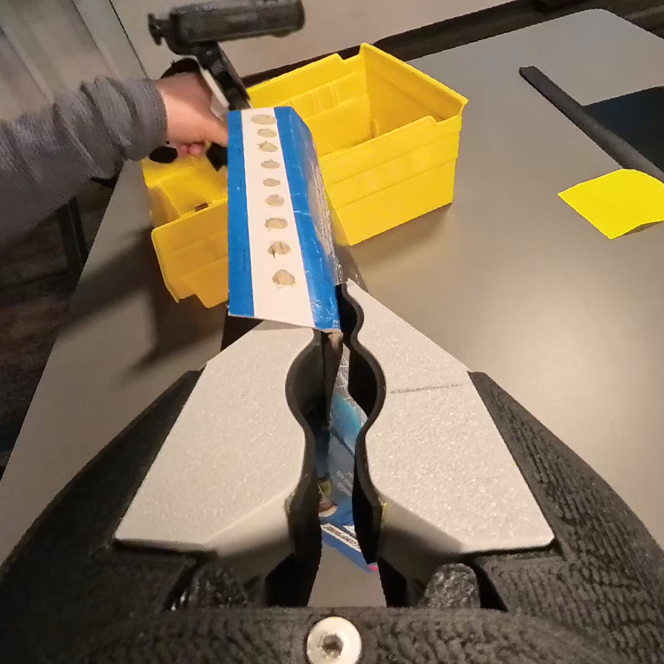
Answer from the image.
Prompt: Compute the depth of the point at <438, 172> in camera coordinates.
Response: 42.3 centimeters

Prompt: From where this photo was taken, how far away is the point at <405, 16>?
Response: 256.7 centimeters

Prompt: Please report the distance between the lens and the point at <41, 489>.
Response: 34.9 centimeters

Prompt: Compare the depth of the point at <130, 72> and the point at <577, 232>. Which is farther?
Response: the point at <130, 72>

Prompt: From the point at <41, 489>, how far is the point at <438, 172>?
Response: 41.9 centimeters

Prompt: What's the camera depth reading for the point at <325, 237>?
Response: 14.8 centimeters

Prompt: The point at <470, 269> — depth?
Response: 39.6 centimeters

Prompt: The point at <577, 232> and the point at <325, 237>: distance?
Response: 33.2 centimeters

